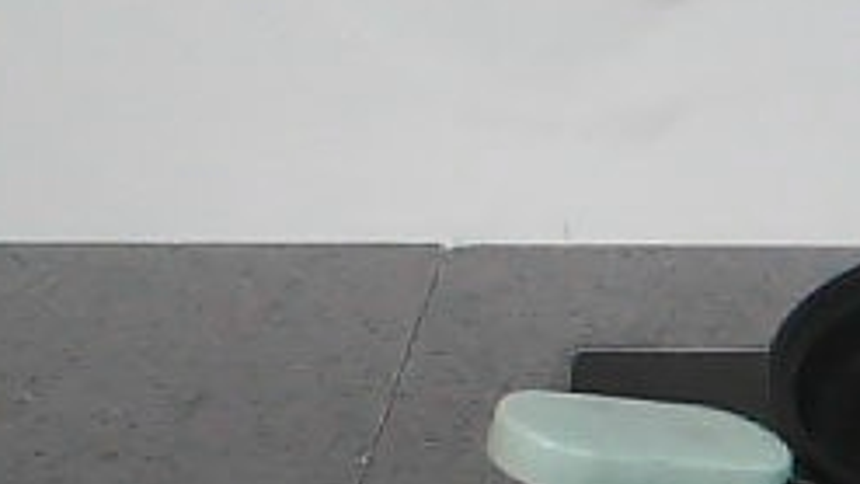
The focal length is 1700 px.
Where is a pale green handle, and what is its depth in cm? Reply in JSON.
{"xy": [586, 447], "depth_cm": 32.3}
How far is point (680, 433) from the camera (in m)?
0.341
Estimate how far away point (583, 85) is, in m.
0.662
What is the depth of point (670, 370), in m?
0.596
